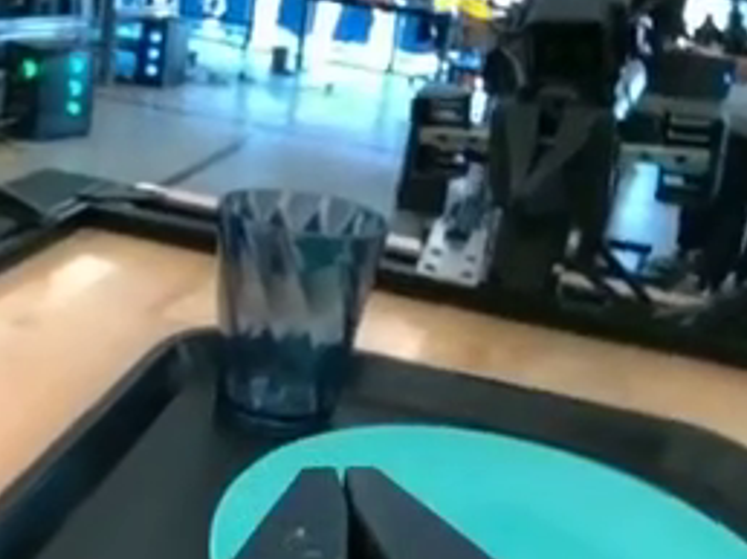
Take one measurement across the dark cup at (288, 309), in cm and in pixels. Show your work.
Real size ≈ 7.5 cm
Opposite edges: (221, 309), (363, 309)
Apparent size = 363 − 221 = 142 px
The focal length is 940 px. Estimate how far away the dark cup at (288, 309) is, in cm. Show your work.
Depth = focal length × real size ÷ apparent size = 940 × 7.5 ÷ 142 = 49.6 cm
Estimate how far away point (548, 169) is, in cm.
56.4
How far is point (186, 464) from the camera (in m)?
0.468
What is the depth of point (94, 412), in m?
0.460
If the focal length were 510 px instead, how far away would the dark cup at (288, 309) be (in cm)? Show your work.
Depth = focal length × real size ÷ apparent size = 510 × 7.5 ÷ 142 = 26.9 cm
